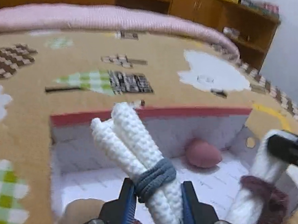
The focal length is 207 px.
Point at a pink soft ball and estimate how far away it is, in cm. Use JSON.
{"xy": [203, 154], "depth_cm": 27.5}
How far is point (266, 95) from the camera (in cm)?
59.3
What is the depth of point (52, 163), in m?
0.192
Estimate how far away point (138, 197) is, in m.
0.106
